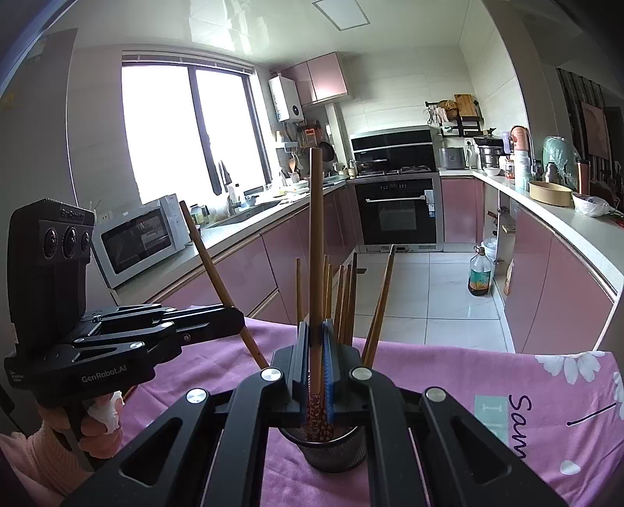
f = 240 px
camera to point (403, 195) distance pls
Use m. Just the number.
2.01

Give me the depth of the microwave at (140, 242). Use m. Just the number.
0.73

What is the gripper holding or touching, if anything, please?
A brown wooden stick, apparently a chopstick

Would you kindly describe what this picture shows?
A black gripper is at a dark cup of wooden sticks on a pinkish-purple cloth, in a kitchen with pink cabinets, a microwave, an oven and a bright window.

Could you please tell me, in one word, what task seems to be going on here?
Grasping

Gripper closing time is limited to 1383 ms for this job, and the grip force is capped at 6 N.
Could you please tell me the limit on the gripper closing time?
The gripper closing time is limited to 1383 ms.

Tell me if the spot at (478, 273) is farther away than the pink cloth at (468, 374). (yes/no)
yes

Need depth of point (160, 130) from the camera. Use m. Just the number.
1.15

